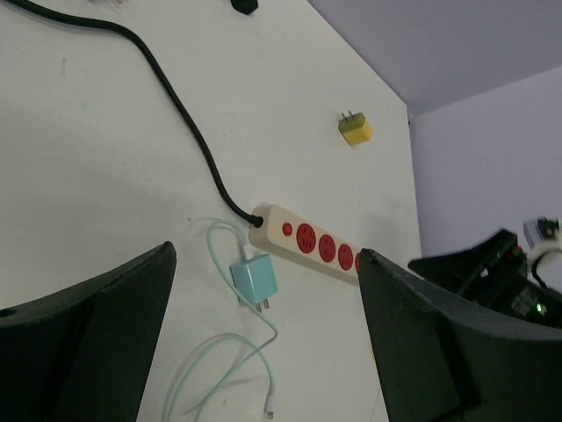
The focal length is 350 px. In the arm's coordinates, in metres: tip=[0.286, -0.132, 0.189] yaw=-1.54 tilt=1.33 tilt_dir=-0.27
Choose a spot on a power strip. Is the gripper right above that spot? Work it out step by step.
Power strip: at (287, 236)
Going straight down, the gripper lands at: (96, 280)
Offset right in the image ≈ 0.187 m
Offset up in the image ≈ 0.065 m
Image right, in the arm's axes = (cos(yaw), sin(yaw)) = (cos(-1.54), sin(-1.54)) = (0.031, -1.000)
Image up, in the arm's axes = (-sin(yaw), cos(yaw)) = (1.000, 0.031)
Move = offset right × image right + offset up × image up = 0.187 × (0.031, -1.000) + 0.065 × (1.000, 0.031) = (0.071, -0.185) m
New position = tip + move = (0.286, -0.132) + (0.071, -0.185) = (0.357, -0.317) m
Distance to move = √(0.071² + (-0.185)²) = 0.198 m
Lined up (within 0.02 m)? 0.198 ≥ 0.02, so no
